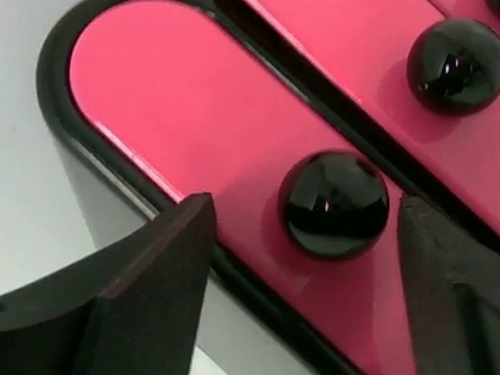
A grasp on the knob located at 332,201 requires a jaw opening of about 27 millimeters.
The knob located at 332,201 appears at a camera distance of 133 millimeters.
